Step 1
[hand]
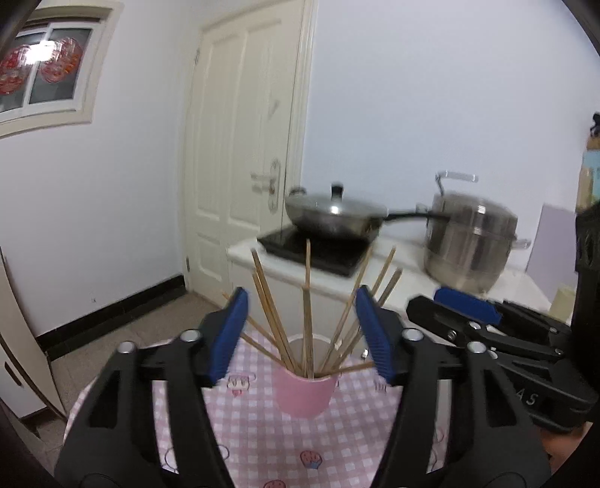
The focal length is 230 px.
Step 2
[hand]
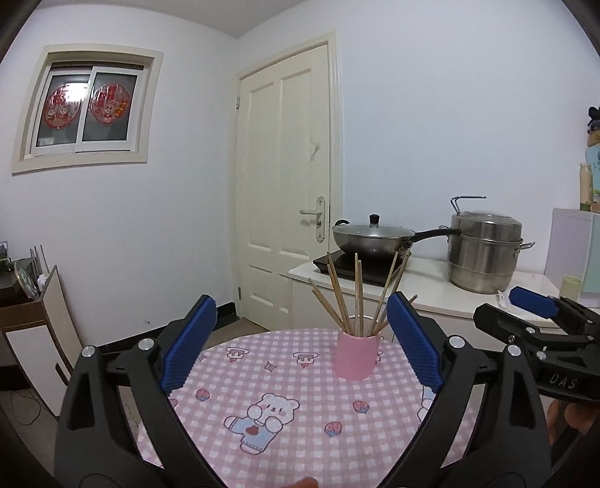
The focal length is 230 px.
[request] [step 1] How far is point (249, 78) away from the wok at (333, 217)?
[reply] Approximately 959 millimeters.
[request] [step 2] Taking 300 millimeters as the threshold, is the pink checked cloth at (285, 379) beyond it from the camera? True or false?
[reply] True.
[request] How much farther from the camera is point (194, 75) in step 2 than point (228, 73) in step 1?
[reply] 263 millimeters.
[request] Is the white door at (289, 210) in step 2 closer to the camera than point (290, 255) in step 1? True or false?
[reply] False.
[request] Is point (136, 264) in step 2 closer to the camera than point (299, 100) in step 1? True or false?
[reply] False.
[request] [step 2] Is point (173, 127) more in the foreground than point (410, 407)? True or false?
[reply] False.
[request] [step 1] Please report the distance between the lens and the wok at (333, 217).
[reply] Approximately 579 millimeters.
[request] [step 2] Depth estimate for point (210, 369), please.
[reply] Approximately 380 millimeters.
